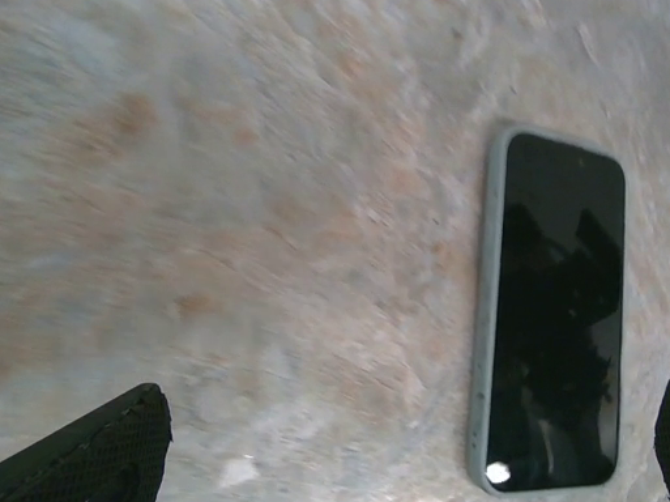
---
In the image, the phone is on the right.
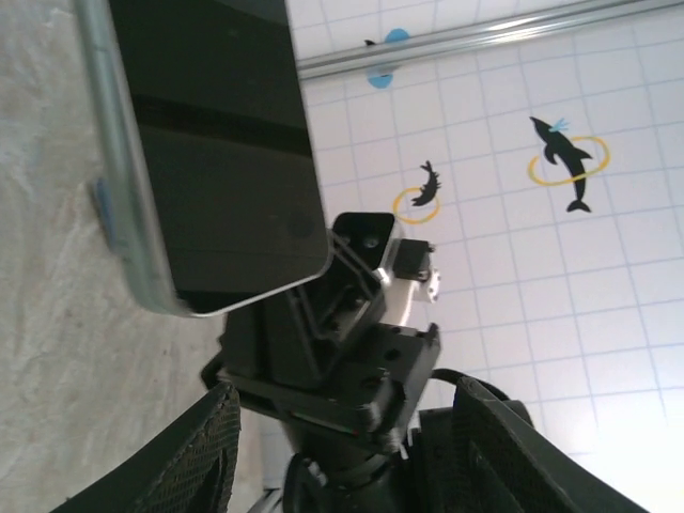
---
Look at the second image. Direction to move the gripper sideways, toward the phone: left.
